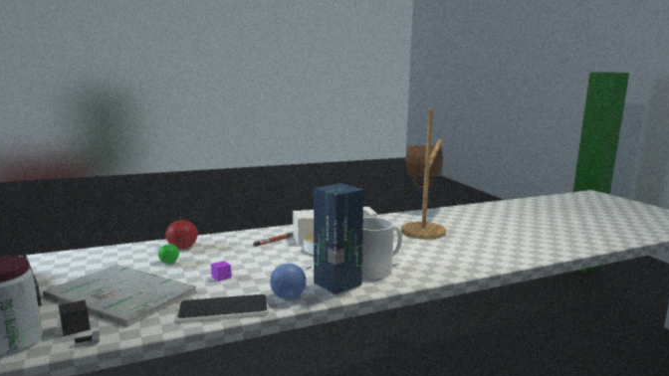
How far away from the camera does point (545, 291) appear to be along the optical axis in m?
2.388

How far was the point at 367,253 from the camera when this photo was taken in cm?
97.8

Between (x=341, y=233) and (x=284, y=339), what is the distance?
47.12 inches

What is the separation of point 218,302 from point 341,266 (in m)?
0.231

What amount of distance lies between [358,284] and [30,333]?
54.3 cm

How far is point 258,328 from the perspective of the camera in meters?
0.819

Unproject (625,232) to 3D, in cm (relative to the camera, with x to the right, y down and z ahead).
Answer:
(79.8, 12.1, 130.1)

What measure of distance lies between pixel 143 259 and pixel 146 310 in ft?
0.951

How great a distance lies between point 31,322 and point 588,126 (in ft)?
8.568

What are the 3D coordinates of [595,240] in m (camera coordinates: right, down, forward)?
(0.678, 0.136, 1.234)

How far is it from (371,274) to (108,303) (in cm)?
48.6

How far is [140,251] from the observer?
114.4 cm

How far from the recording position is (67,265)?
1.060 meters

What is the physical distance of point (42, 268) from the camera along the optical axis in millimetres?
1043

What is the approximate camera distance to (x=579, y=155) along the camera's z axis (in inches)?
103.06

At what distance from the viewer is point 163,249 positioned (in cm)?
104.9

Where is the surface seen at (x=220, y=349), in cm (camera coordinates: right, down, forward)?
(-43.8, 62.6, 188.2)

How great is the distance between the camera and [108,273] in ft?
3.236
